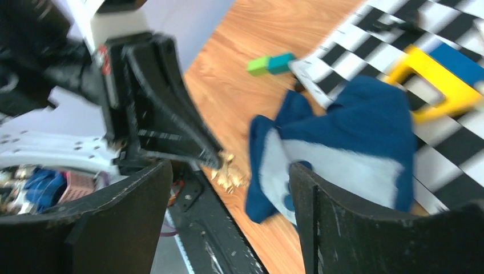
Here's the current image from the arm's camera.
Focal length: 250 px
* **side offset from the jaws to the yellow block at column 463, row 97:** Right: 23.9 cm.
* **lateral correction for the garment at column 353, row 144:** Right.
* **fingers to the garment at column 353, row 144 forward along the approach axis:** 8.6 cm.
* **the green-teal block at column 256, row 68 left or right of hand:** Right.
